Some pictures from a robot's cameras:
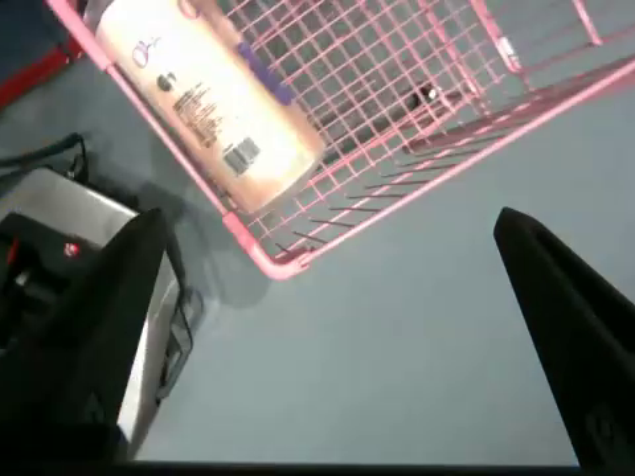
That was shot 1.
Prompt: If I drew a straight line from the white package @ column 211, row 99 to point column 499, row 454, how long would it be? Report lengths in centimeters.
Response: 126.5 cm

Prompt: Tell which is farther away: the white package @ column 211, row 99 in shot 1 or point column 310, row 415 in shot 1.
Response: Point column 310, row 415 in shot 1

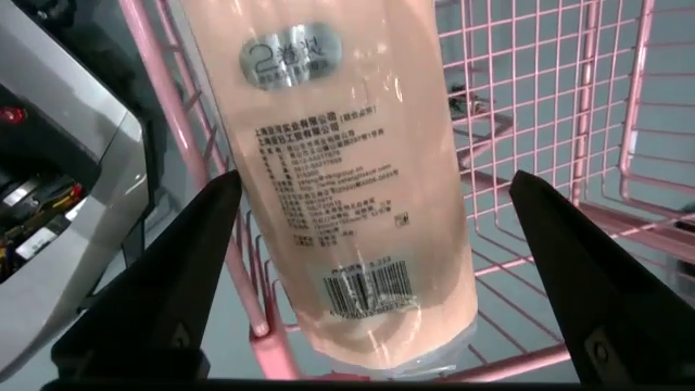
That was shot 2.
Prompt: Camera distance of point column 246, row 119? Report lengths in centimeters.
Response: 11.2 cm

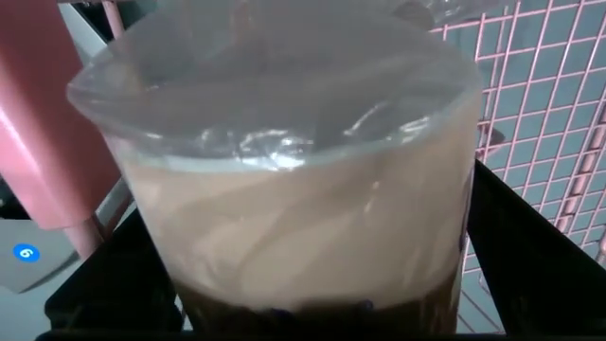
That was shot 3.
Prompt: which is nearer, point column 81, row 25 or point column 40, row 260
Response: Point column 81, row 25

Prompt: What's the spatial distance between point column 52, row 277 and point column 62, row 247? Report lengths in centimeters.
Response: 10.6 cm

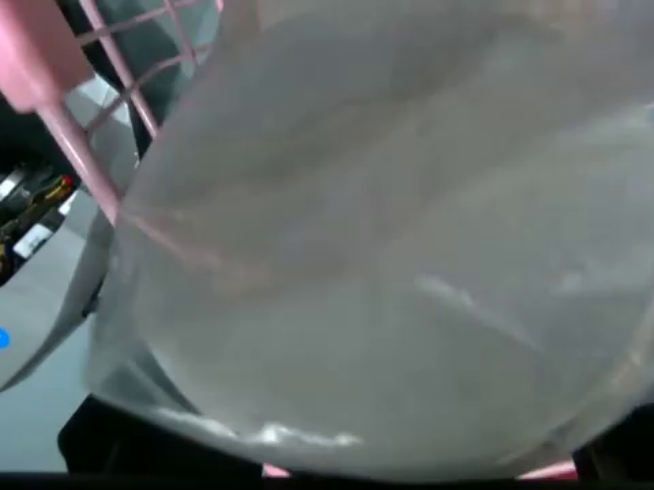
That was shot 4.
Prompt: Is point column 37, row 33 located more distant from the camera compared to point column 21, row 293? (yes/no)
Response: No

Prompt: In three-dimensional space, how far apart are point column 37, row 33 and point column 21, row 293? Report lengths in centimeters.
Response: 70.4 cm

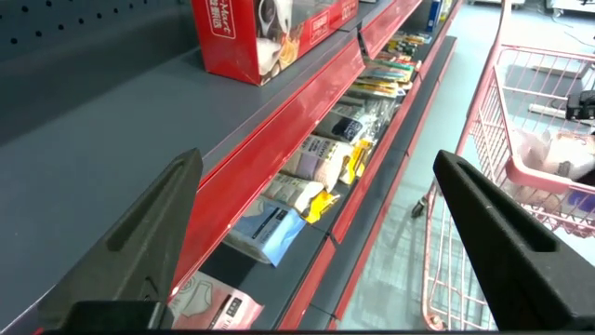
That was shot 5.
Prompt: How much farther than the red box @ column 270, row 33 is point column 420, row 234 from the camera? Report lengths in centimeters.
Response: 102.8 cm

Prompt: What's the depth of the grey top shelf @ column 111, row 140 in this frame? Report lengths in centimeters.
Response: 23.3 cm

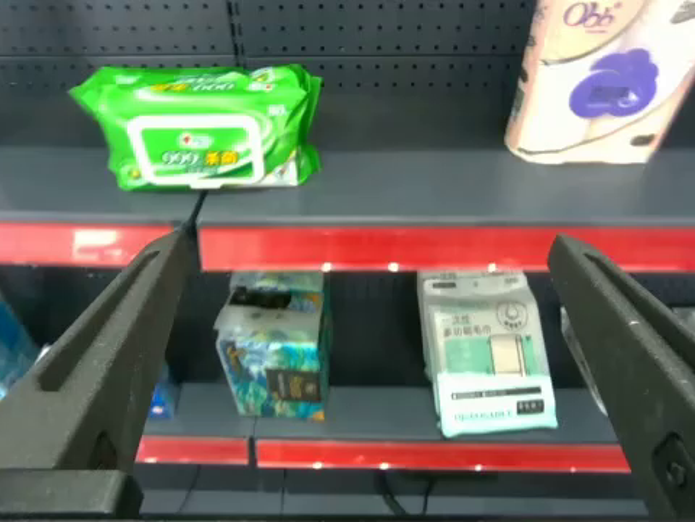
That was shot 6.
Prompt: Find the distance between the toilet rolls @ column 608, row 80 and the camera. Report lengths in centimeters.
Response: 45.6 cm

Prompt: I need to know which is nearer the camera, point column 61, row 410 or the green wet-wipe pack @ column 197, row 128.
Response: Point column 61, row 410

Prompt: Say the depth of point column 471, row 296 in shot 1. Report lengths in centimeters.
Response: 111.3 cm

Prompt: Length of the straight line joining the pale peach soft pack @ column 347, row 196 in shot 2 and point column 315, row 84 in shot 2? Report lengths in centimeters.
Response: 3.6 cm

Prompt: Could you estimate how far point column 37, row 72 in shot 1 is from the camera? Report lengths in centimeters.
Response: 82.4 cm

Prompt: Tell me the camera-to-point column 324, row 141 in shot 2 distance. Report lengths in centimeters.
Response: 10.9 cm

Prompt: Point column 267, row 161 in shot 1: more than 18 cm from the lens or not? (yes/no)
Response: Yes

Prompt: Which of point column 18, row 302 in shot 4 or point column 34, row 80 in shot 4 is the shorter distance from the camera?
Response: Point column 34, row 80 in shot 4

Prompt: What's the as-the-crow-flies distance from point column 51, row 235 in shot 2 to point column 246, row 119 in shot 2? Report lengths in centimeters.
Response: 71.1 cm

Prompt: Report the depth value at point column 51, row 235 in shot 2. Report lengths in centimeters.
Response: 62.4 cm

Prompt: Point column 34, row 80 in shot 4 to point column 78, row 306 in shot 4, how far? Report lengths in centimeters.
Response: 70.0 cm

